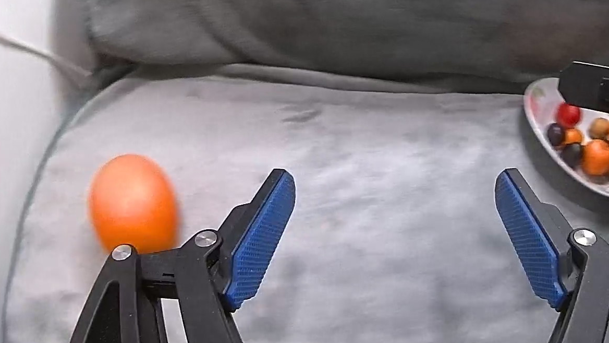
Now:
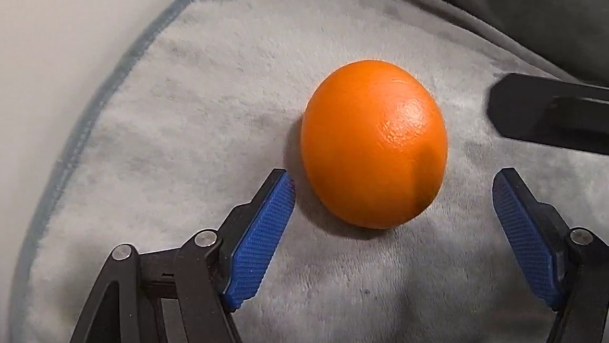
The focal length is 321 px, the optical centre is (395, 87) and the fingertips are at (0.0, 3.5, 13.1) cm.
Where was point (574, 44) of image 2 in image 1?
[382, 54]
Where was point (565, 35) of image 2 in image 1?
[367, 50]
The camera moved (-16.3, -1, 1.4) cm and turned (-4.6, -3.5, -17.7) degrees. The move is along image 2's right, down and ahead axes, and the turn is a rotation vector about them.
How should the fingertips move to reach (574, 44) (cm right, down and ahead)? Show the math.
Same point in image 1: (382, 54)
Lens distortion: too large to triangulate
Estimated depth ≈ 29.4 cm
Right of the camera ≈ 18.6 cm
Down from the camera ≈ -4.5 cm
From the fingertips = (right, down, depth) - fingertips = (18.6, -4.5, 29.4) - (0.0, 3.5, 13.1) = (18.6, -8.0, 16.3) cm
Would closing now pinch that exact spot? no
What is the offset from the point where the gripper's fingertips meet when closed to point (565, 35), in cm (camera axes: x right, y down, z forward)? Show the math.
Same point in image 1: (367, 50)
Lens distortion: too large to triangulate
Estimated depth ≈ 28.9 cm
Right of the camera ≈ 17.2 cm
Down from the camera ≈ -5.2 cm
From the fingertips = (right, down, depth) - fingertips = (17.2, -5.2, 28.9) - (0.0, 3.5, 13.1) = (17.2, -8.7, 15.8) cm
Would closing now pinch that exact spot? no
